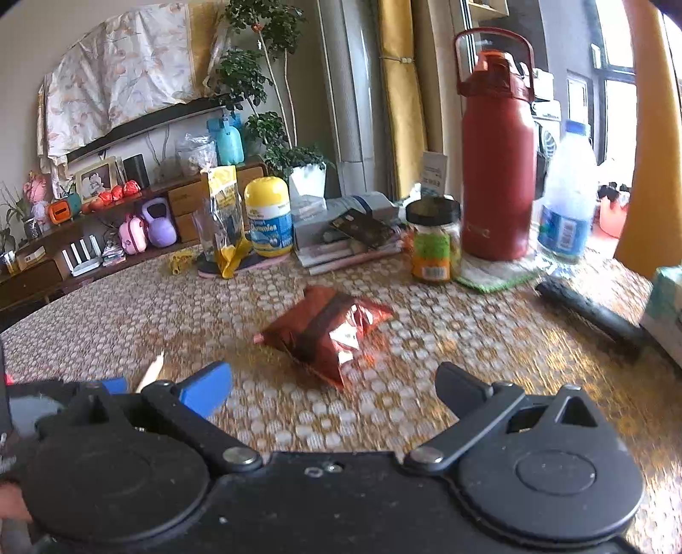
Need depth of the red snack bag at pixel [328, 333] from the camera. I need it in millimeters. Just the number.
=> 233
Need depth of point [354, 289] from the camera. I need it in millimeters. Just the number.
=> 353
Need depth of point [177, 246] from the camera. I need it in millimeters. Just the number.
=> 1482
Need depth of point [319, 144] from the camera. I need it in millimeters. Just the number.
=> 1576
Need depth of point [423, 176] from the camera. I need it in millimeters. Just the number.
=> 438
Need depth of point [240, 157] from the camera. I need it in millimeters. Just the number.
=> 1465
